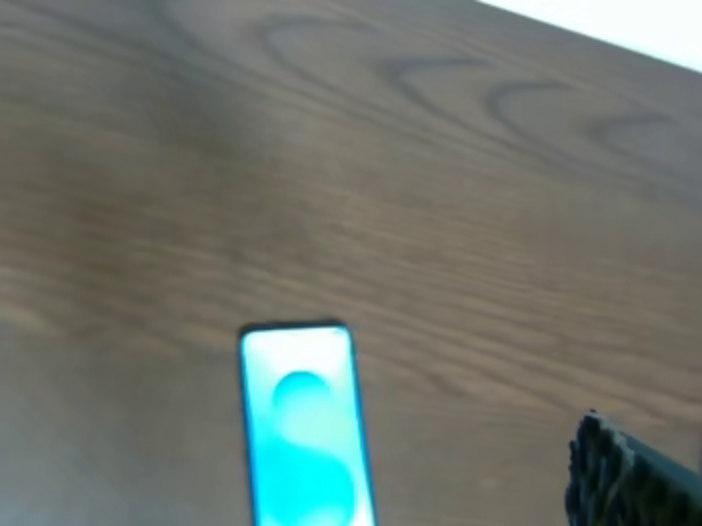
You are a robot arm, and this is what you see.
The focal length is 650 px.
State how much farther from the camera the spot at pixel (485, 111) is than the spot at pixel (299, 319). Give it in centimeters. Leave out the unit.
12.0

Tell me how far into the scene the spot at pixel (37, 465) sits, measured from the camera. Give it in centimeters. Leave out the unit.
34.4

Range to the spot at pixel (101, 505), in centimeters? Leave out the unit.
35.2

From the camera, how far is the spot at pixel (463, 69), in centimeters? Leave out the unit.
55.4

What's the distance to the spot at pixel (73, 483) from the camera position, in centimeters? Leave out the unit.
34.9

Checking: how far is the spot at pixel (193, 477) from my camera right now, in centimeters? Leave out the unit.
37.6

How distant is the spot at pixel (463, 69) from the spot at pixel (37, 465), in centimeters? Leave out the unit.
43.6

